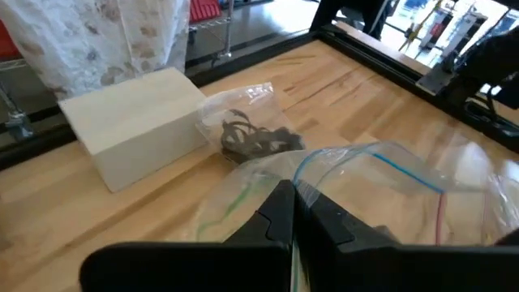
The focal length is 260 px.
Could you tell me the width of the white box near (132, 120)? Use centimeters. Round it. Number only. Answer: 16
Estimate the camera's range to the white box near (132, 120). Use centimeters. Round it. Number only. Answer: 32
